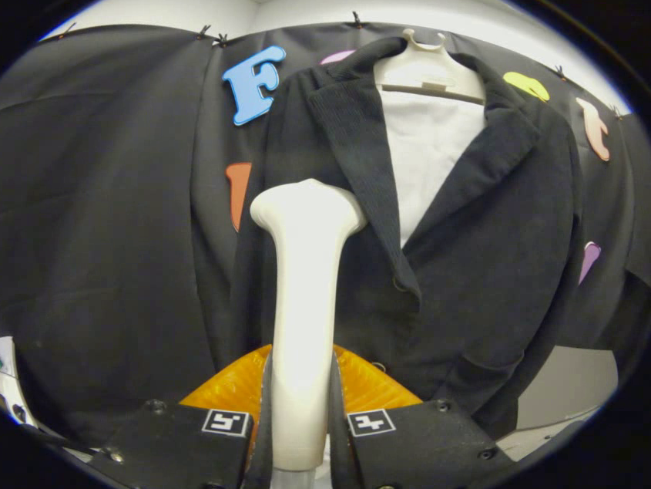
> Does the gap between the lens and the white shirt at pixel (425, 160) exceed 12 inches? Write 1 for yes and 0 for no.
0
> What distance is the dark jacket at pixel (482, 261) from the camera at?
approximately 8.1 inches
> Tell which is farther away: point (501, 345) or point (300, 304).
point (501, 345)
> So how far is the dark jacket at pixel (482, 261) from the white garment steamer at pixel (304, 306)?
approximately 7.3 inches
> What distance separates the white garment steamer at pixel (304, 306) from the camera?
approximately 4.8 inches
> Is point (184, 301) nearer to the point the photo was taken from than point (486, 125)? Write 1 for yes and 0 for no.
0
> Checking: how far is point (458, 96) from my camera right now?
approximately 7.8 inches
